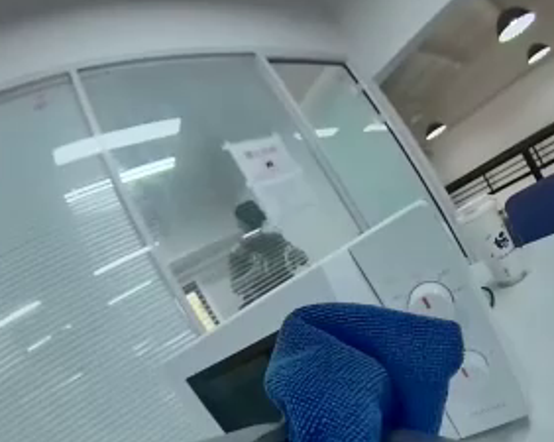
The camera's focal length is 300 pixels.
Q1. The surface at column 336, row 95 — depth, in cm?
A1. approximately 207.2 cm

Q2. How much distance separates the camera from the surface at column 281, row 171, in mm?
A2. approximately 1498 mm

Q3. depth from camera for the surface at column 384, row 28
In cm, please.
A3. approximately 210.1 cm

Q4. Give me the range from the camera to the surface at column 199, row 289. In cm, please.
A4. approximately 107.3 cm

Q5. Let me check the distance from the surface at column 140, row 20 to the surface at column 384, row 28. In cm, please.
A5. approximately 171.1 cm

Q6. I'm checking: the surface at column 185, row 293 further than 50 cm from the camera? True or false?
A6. true

